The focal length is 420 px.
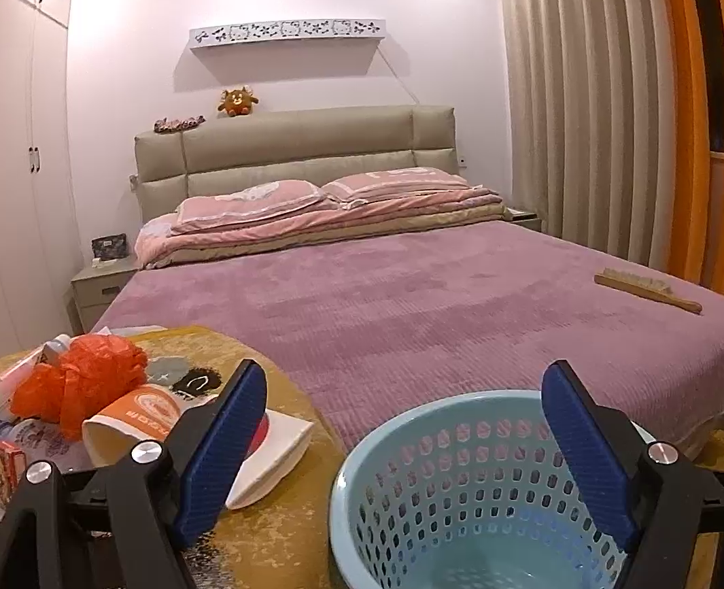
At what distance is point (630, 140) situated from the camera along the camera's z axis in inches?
61.83

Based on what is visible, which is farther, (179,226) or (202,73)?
(202,73)

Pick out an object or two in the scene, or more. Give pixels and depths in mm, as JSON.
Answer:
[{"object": "light blue basket", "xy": [477, 507], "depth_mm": 406}, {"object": "wooden brush", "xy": [647, 293], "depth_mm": 907}, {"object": "bed", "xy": [443, 310], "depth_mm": 995}]

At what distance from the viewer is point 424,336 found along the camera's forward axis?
0.874 m

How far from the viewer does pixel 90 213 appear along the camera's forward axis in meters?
2.104

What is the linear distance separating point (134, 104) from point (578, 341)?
8.063ft

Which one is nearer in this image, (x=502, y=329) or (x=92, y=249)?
(x=502, y=329)

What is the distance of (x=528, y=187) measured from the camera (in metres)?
2.479

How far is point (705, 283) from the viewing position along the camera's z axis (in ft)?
4.452

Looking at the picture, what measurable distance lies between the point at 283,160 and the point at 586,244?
5.623 ft

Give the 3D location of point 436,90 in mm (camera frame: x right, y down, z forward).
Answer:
(459, -1304, 2422)

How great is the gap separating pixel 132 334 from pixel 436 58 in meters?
2.540

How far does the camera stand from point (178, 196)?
2036 millimetres

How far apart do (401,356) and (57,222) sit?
209.4 centimetres

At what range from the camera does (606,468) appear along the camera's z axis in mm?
76

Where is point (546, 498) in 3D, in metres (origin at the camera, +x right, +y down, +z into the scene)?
(0.186, 0.220, 0.373)

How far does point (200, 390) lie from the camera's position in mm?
385

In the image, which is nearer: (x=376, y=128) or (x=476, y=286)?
(x=476, y=286)
